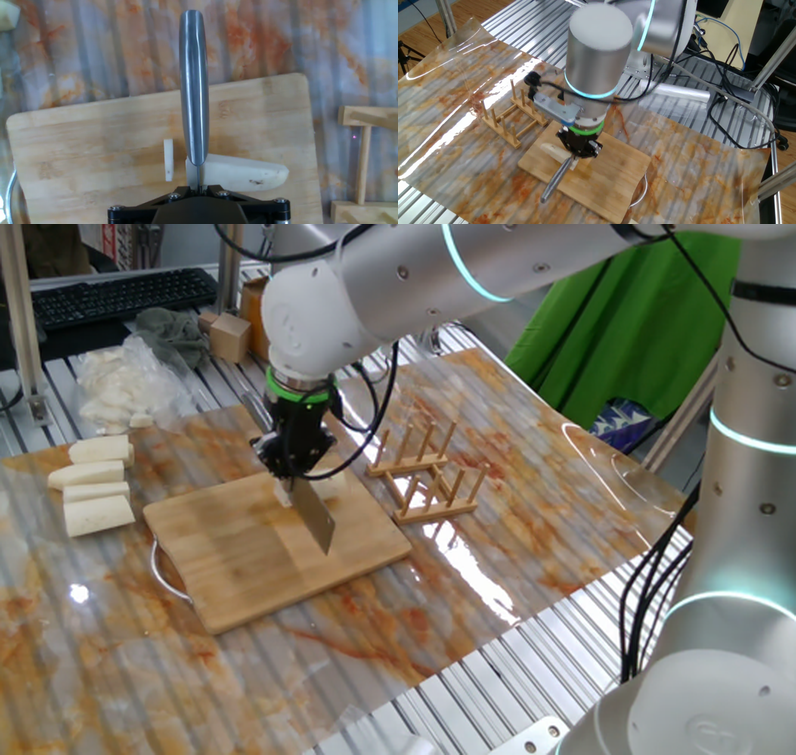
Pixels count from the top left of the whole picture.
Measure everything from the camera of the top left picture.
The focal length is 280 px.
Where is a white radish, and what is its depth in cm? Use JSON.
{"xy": [242, 172], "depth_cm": 25.4}
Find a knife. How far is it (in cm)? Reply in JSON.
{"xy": [194, 93], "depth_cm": 16.1}
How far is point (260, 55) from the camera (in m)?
0.319
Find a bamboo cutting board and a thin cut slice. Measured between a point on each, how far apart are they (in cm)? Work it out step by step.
Bamboo cutting board: pixel (81, 143), depth ≈ 31.5 cm
Thin cut slice: pixel (168, 160), depth ≈ 29.0 cm
Gap in the image plane ≈ 10.0 cm
Depth gap = 31.5 - 29.0 = 2.5 cm
Distance = sqrt(gap in the image plane^2 + depth gap^2) = sqrt(10.0^2 + 2.5^2) = 10.3 cm
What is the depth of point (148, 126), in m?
0.312
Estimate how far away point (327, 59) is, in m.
0.318
